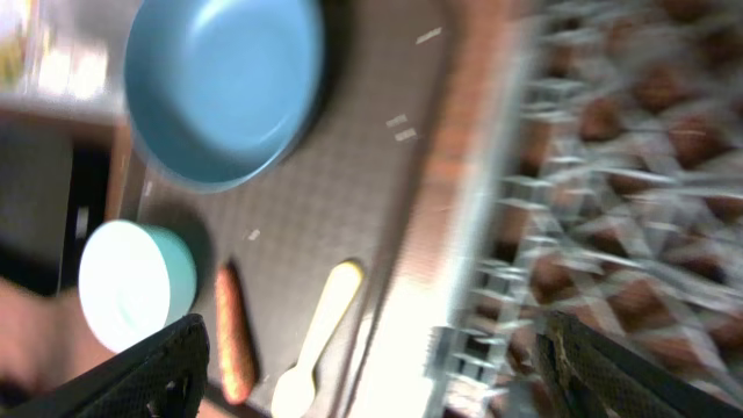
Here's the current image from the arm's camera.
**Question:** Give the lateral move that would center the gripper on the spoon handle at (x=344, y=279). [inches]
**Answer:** left by 0.8 in

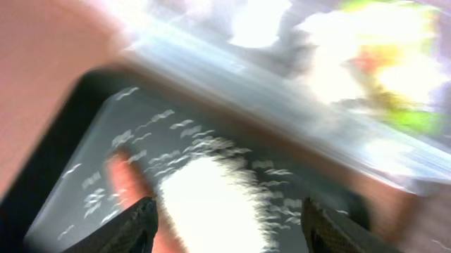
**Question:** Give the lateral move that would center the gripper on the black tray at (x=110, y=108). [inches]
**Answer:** left by 4.5 in

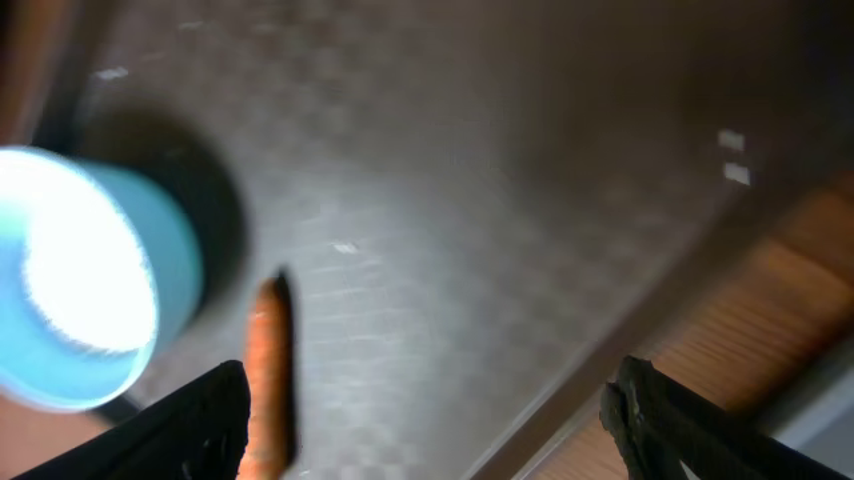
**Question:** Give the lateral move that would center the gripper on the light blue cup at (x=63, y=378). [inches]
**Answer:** left by 7.2 in

